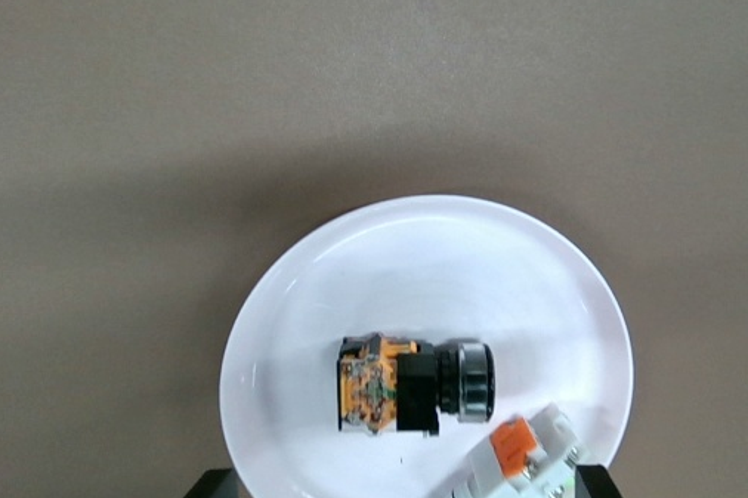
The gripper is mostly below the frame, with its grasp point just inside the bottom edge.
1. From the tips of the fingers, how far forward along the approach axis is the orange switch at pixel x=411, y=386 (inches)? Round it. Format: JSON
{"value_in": 3}
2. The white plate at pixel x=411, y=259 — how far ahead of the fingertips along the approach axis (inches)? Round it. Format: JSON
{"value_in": 4}
